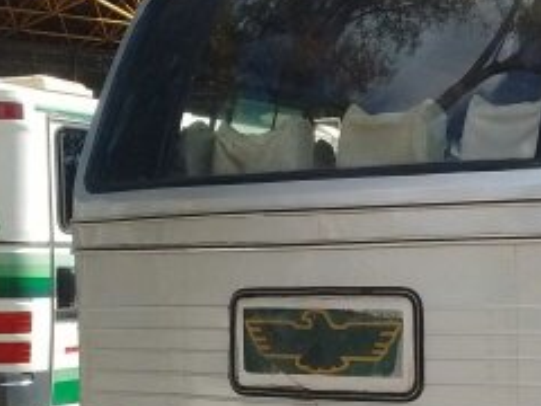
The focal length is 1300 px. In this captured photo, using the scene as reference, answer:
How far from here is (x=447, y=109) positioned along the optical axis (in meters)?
4.07

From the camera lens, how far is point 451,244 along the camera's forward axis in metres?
3.78

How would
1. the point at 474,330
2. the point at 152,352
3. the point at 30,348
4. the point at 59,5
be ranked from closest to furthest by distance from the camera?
the point at 474,330, the point at 152,352, the point at 30,348, the point at 59,5

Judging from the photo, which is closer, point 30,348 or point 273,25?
point 273,25

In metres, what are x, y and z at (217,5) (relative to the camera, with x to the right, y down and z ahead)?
(-0.19, -0.71, 4.78)

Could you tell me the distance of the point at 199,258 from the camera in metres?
4.32

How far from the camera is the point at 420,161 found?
398 centimetres

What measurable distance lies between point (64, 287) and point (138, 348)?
496 centimetres

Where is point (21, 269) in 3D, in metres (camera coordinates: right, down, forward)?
(-1.68, 0.46, 8.99)

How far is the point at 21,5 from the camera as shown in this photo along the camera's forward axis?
27323 mm

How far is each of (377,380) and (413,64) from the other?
1038 mm

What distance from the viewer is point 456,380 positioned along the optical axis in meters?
3.78

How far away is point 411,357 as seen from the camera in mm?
3858

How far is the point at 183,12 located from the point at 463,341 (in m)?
1.79

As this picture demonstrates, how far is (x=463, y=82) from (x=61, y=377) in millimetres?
5824

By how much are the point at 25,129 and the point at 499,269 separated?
5878 mm

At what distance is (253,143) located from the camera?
4.51m

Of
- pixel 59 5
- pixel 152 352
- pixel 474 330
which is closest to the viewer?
pixel 474 330

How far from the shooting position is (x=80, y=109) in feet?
31.0

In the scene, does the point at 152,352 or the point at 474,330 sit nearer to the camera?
the point at 474,330

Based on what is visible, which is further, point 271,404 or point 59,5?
point 59,5

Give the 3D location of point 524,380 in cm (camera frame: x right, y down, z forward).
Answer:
(73, 51, 367)

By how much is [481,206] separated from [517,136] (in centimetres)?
27
